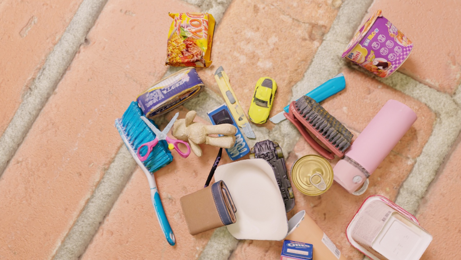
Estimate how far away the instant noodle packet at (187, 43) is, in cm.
75.9
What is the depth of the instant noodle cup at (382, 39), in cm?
66.6
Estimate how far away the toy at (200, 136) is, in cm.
70.0
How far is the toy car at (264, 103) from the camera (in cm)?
72.2
